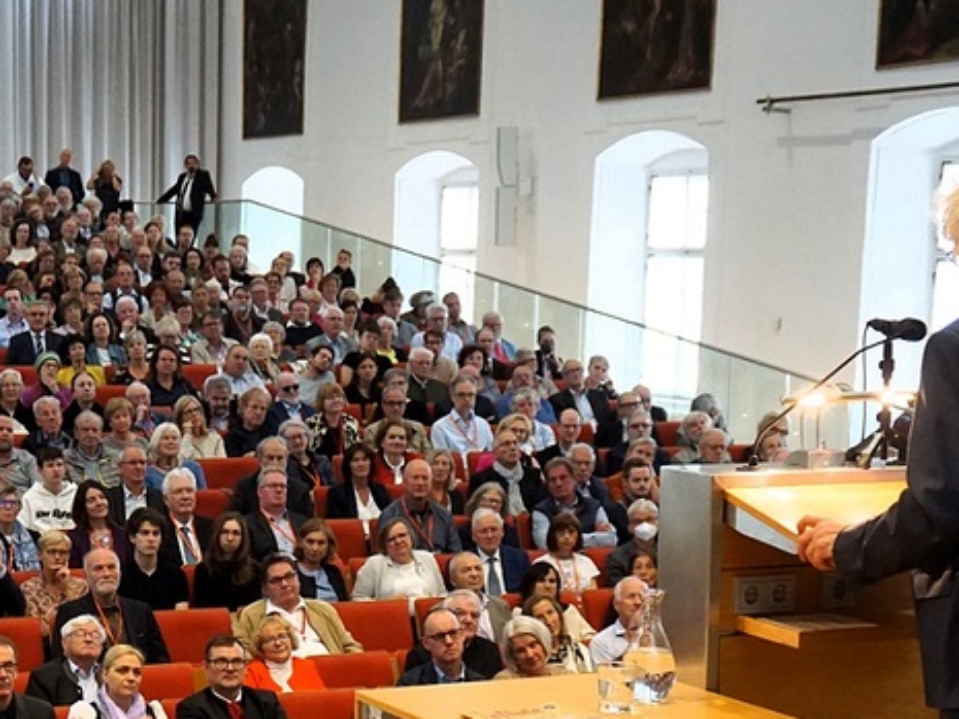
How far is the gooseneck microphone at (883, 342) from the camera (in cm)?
375.6
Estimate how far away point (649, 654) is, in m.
3.545
